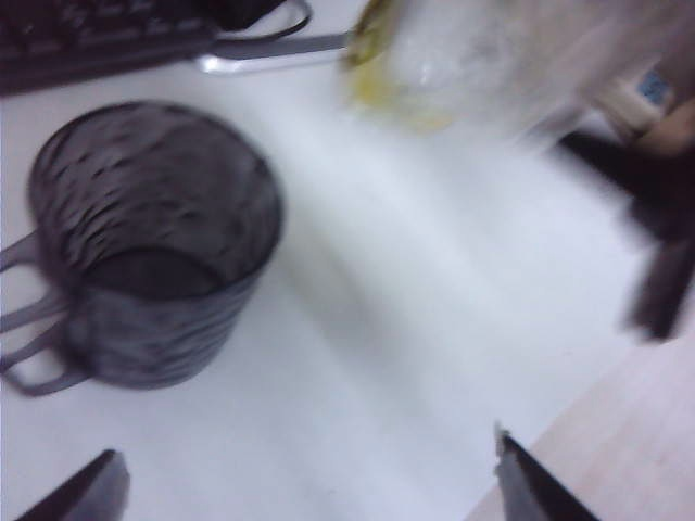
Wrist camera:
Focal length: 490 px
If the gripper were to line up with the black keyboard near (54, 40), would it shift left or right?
left
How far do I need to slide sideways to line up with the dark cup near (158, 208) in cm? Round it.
8 to the left
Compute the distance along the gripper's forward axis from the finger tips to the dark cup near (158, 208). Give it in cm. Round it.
15
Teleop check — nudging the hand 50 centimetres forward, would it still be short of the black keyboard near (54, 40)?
nope
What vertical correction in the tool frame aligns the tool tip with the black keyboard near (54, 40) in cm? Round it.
6 up
